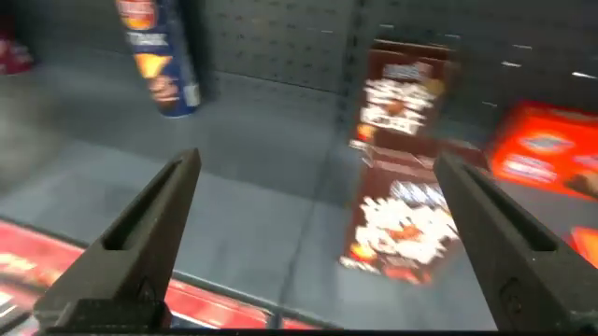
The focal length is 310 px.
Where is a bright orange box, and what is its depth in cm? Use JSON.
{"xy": [545, 146], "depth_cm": 35.7}
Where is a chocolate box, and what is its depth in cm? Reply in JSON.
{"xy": [409, 68], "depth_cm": 34.9}
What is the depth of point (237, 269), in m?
0.311
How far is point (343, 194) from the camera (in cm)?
37.4
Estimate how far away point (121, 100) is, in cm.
47.9
